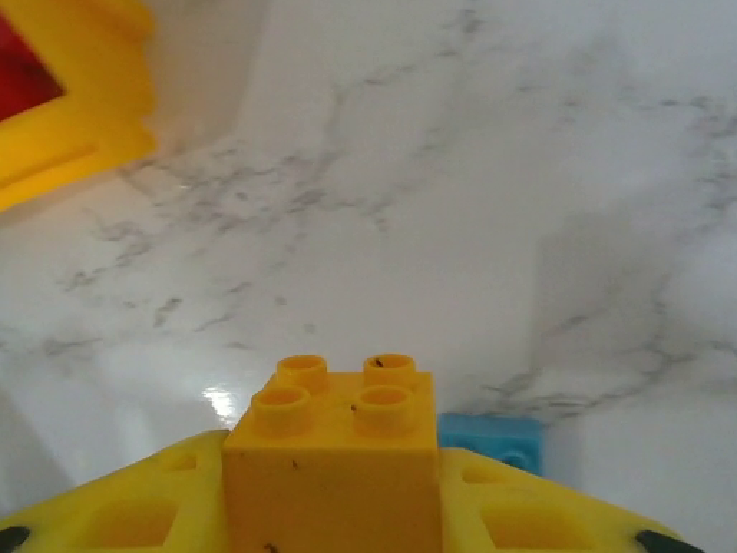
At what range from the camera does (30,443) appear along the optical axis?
234mm

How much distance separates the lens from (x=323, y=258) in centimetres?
19.8

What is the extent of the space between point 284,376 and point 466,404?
102 mm

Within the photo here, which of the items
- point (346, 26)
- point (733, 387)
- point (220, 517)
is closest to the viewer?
point (220, 517)

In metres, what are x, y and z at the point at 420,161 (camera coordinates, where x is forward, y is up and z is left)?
(0.188, 0.038, -0.017)

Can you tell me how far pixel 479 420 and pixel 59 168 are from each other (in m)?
0.163

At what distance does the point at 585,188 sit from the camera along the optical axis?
17.6 cm

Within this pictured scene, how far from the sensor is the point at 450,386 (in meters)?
0.189

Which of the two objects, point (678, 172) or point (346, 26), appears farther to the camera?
point (346, 26)

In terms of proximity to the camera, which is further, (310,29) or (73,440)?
(73,440)

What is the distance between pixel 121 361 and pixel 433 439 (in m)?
0.179

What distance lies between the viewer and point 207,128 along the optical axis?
0.207 metres

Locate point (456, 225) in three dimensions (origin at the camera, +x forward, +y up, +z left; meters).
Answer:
(0.186, 0.017, -0.029)

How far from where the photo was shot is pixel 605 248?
175 mm

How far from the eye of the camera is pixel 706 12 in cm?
16.6

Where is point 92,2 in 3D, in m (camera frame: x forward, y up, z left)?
(0.174, 0.090, 0.090)

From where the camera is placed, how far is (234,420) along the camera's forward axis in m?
0.209

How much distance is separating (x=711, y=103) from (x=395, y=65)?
3.76 inches

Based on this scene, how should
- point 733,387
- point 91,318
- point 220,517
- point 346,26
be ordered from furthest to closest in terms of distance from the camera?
point 91,318 → point 346,26 → point 733,387 → point 220,517

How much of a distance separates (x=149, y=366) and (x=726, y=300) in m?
0.197

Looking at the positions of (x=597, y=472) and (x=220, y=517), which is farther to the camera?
(x=597, y=472)

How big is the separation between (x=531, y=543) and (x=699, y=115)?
0.477 ft

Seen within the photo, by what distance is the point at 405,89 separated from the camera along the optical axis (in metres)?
0.189
